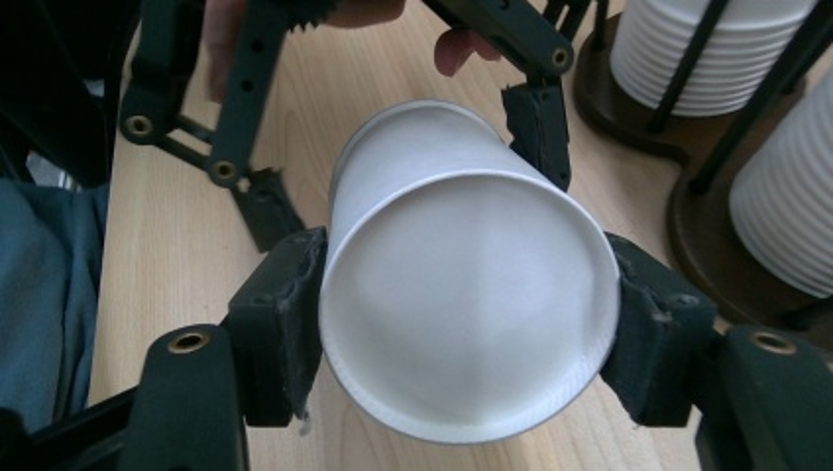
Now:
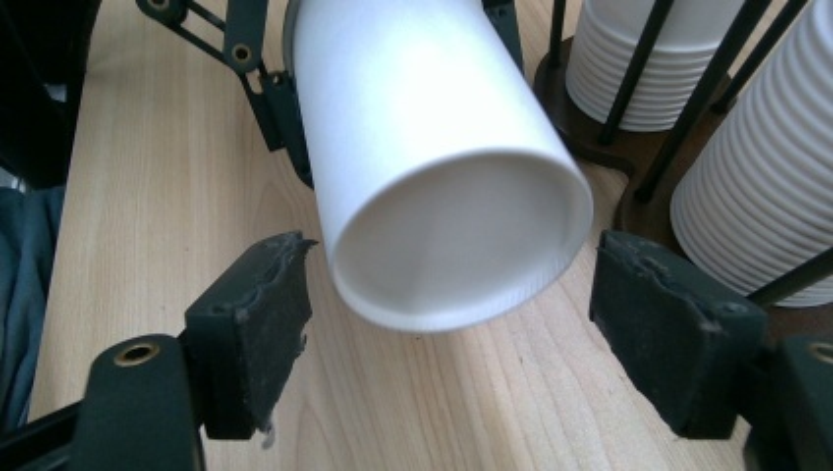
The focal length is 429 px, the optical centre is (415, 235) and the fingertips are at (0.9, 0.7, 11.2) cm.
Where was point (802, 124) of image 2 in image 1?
out of view
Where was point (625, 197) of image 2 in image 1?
[678, 188]
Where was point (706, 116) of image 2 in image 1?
[775, 101]
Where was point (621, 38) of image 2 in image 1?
[679, 16]
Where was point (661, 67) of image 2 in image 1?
[725, 47]
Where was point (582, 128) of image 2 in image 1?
[630, 114]
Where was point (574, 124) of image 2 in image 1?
[620, 110]
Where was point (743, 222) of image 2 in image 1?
[821, 219]
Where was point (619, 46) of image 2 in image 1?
[676, 25]
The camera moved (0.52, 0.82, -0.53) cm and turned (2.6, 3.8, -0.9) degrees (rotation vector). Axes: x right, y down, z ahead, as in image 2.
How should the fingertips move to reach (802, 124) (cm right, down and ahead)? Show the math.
Match in image 1: out of view, so can't triangulate
Estimated depth ≈ 12.2 cm
Right of the camera = (x − centre x) × depth / focal length = (802 − 415) × 12.2 / 429 = 11.0 cm
Down from the camera = (y − centre y) × depth / focal length = (124 − 235) × 12.2 / 429 = -3.2 cm
From the fingertips = (right, down, depth) − fingertips = (11.0, -3.2, 12.2) − (0.9, 0.7, 11.2) = (10.1, -3.9, 1.0) cm
Is that point where the fingertips would close? no
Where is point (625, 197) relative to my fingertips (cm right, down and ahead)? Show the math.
Match in image 1: (678, 188)
Lens distortion: small
With the camera's turn undone = (678, 188) rotated by (-2.6, -3.8, 0.9) degrees = (640, 213)
Parallax in y = 213 − 197 = 16 px
Pixels from centre = 213 − 235 = -22 px
Depth = (focal length × move down − pixels from centre × move ahead) / parallax = (429 × 0.82 − (-22) × (-0.53)) / 16 = (351.78 − 11.66) / 16 = 340.12 / 16 = 21.3 cm
Right of the camera = (x − centre x) × depth / focal length = (625 − 415) × 21.3 / 429 = 10.4 cm
Down from the camera = (y − centre y) × depth / focal length = (197 − 235) × 21.3 / 429 = -1.9 cm
From the fingertips = (right, down, depth) − fingertips = (10.4, -1.9, 21.3) − (0.9, 0.7, 11.2) = (9.5, -2.6, 10.1) cm
Is that point where the fingertips would close? no
